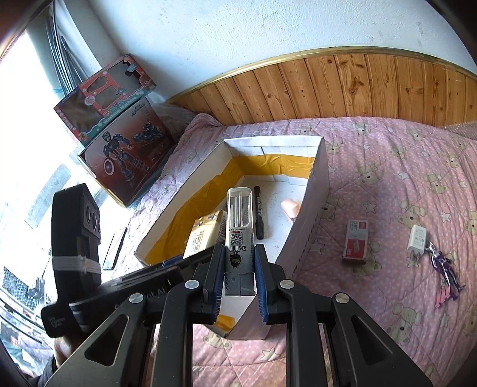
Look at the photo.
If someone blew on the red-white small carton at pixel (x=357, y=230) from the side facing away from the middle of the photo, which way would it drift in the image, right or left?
Left.
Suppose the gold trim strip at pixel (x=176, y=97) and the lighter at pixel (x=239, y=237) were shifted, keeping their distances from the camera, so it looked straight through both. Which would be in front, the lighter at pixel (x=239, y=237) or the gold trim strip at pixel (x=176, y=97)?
The lighter.
